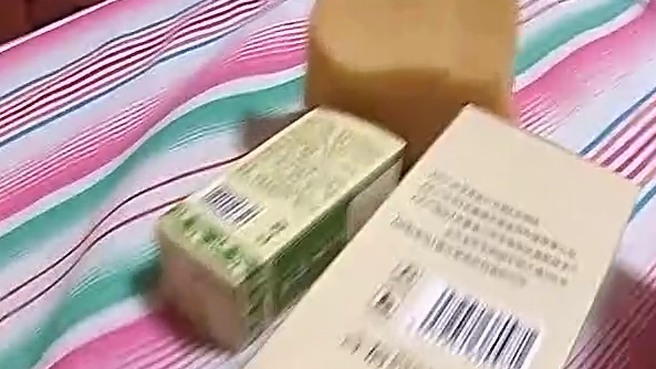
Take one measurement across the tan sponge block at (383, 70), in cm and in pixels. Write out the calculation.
Actual size ≈ 5.9 cm
Edge pixels: (308, 66), (511, 78)
Size in the image = sqrt((511 - 308)^2 + (78 - 66)^2) = 203 px
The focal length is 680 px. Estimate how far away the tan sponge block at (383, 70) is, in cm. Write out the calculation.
Distance = focal length * actual size / size in the image = 680 * 5.9 / 203 = 19.8 cm
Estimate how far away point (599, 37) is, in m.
0.291
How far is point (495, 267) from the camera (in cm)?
13.4
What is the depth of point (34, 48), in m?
0.273
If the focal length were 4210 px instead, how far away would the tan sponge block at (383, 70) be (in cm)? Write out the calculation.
Distance = focal length * actual size / size in the image = 4210 * 5.9 / 203 = 122.4 cm
